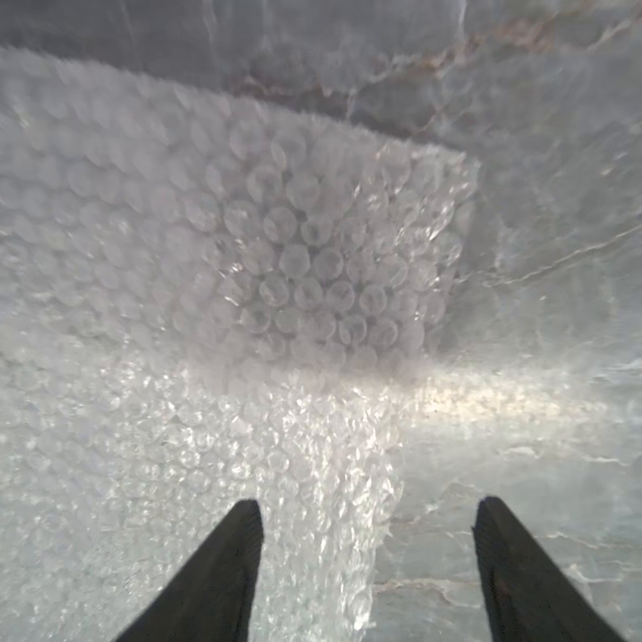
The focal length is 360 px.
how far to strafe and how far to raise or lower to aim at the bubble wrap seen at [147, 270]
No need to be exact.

left by 7 centimeters, up by 5 centimeters

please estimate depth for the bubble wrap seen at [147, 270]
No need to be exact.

12 centimeters

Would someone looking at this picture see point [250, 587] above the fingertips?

no

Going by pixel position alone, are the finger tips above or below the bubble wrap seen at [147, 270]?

below

